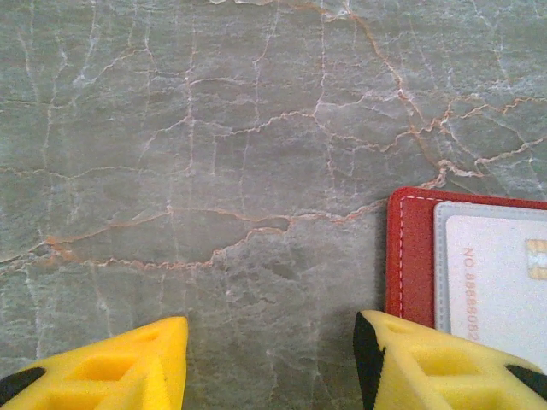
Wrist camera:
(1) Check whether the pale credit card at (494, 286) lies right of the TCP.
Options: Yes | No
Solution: Yes
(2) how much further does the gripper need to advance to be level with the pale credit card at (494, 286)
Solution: 0.6cm
